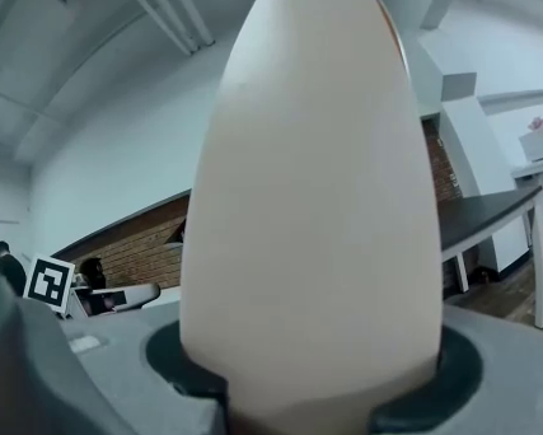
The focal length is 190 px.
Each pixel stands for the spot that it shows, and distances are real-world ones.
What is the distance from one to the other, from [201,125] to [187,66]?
740 millimetres

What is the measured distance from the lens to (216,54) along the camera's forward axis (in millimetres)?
1442

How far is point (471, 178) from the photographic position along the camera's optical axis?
3.014 feet

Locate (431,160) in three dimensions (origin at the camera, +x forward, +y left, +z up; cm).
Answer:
(113.9, -125.2, 42.8)

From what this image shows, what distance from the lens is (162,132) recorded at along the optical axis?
1.530 meters

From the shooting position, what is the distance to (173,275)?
1627mm

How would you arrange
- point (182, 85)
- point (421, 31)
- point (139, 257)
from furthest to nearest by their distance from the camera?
point (139, 257)
point (182, 85)
point (421, 31)

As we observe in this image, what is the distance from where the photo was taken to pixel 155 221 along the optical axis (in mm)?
1675

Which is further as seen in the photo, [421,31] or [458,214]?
[421,31]

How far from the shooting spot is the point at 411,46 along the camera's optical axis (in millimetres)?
921

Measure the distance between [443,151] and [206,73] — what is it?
2.182 meters

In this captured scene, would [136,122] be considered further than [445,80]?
Yes

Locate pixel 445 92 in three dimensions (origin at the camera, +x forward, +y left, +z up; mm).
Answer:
(875, -1270, 927)

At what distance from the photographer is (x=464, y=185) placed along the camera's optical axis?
3.291ft

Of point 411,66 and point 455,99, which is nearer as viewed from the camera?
point 455,99

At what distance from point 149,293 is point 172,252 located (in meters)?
1.514

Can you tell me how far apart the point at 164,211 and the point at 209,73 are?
1284mm

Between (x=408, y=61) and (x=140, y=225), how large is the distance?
2823mm

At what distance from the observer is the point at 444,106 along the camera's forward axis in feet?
3.046

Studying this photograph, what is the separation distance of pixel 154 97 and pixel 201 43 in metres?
0.707

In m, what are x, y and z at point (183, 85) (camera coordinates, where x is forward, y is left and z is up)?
(1.500, 0.857, 1.165)

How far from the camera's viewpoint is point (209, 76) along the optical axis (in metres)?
1.446

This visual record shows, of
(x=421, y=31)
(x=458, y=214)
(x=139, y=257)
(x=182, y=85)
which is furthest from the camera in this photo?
(x=139, y=257)
